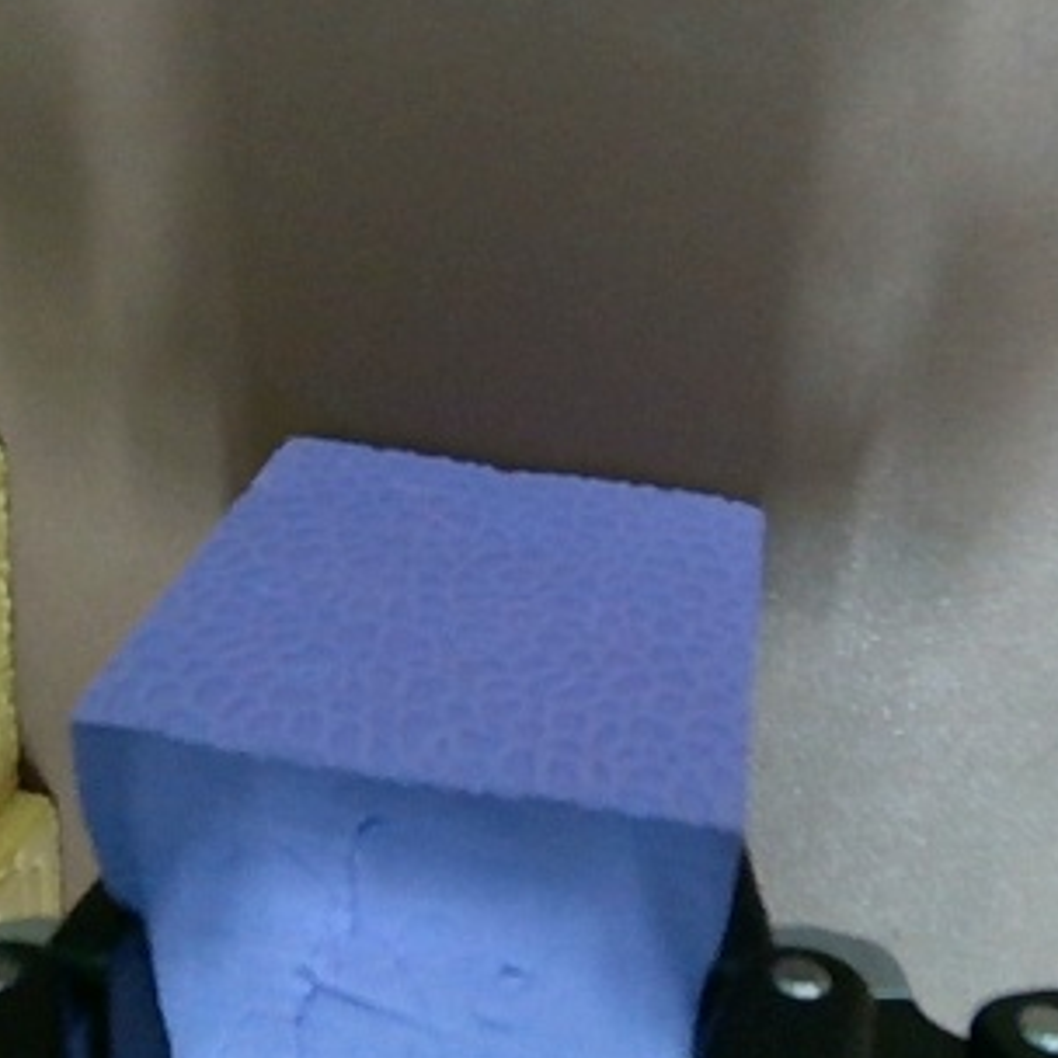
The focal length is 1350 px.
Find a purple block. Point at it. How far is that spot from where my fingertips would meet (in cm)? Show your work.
Where the fingertips would meet: pixel (444, 900), depth: about 16.4 cm
Purple block: pixel (415, 749), depth: about 11.7 cm
Ahead = object depth - fingertip depth = 11.7 - 16.4 = -4.7 cm
Right of the fingertips: about 0.0 cm
Down from the fingertips: about -3.1 cm
Straight-line distance = sqrt(ahead^2 + right^2 + down^2) = sqrt((-4.7)^2 + 0.0^2 + (-3.1)^2) = 5.6 cm
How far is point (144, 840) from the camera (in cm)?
12.2
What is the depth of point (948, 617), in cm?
16.2
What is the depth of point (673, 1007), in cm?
11.8
